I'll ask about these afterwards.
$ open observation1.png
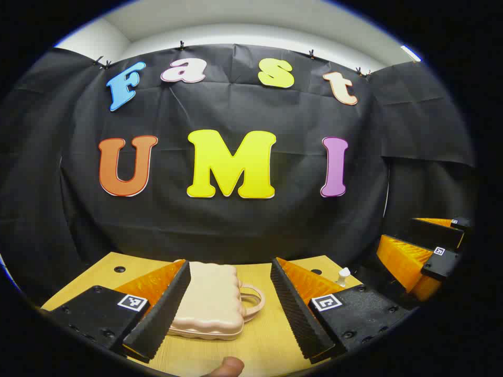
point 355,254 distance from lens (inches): 26.7
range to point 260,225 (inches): 23.4
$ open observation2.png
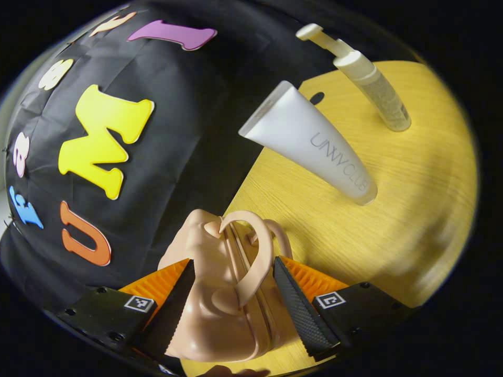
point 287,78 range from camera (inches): 14.6
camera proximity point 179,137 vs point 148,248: point 179,137
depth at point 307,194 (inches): 10.5
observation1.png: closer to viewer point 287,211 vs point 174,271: point 174,271
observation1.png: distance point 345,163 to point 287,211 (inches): 14.2
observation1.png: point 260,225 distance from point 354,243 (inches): 20.3
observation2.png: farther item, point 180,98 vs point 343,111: point 180,98
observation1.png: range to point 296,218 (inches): 24.2
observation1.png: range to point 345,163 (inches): 25.3
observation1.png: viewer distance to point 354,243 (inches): 26.5
